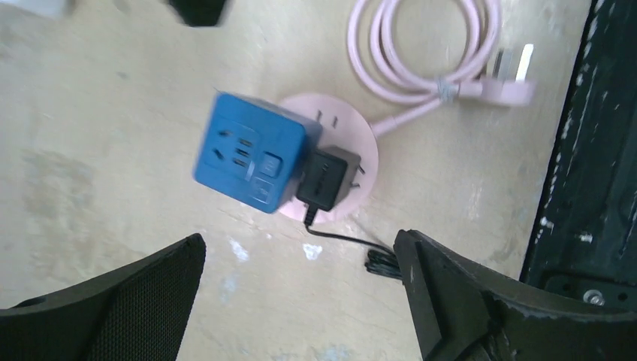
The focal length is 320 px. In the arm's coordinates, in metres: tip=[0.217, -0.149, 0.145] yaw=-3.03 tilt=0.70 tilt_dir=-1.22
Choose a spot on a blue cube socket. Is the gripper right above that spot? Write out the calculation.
Blue cube socket: at (251, 154)
Going straight down, the gripper lands at: (326, 207)
Error right in the picture ≈ -0.045 m
Error up in the picture ≈ 0.033 m
Picture right, in the arm's axes = (cos(yaw), sin(yaw)) = (cos(-3.03), sin(-3.03)) = (-0.994, -0.111)
Picture up, in the arm's axes = (-sin(yaw), cos(yaw)) = (0.111, -0.994)
Move = error right × picture right + error up × picture up = -0.045 × (-0.994, -0.111) + 0.033 × (0.111, -0.994) = (0.048, -0.028) m
Target = tip + move = (0.217, -0.149) + (0.048, -0.028) = (0.265, -0.177) m
Length of the move = √(0.048² + (-0.028)²) = 0.056 m
Lined up (within 0.02 m)? 0.056 ≥ 0.02, so no
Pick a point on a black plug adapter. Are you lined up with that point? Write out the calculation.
Black plug adapter: at (327, 177)
Going straight down, the gripper lands at: (326, 207)
Error right in the picture ≈ 0.000 m
Error up in the picture ≈ 0.019 m
Picture right, in the arm's axes = (cos(yaw), sin(yaw)) = (cos(-3.03), sin(-3.03)) = (-0.994, -0.111)
Picture up, in the arm's axes = (-sin(yaw), cos(yaw)) = (0.111, -0.994)
Move = error right × picture right + error up × picture up = 0.000 × (-0.994, -0.111) + 0.019 × (0.111, -0.994) = (0.002, -0.019) m
Target = tip + move = (0.217, -0.149) + (0.002, -0.019) = (0.219, -0.168) m
Length of the move = √(0.002² + (-0.019)²) = 0.019 m
Lined up (within 0.02 m)? 0.019 < 0.02, so yes
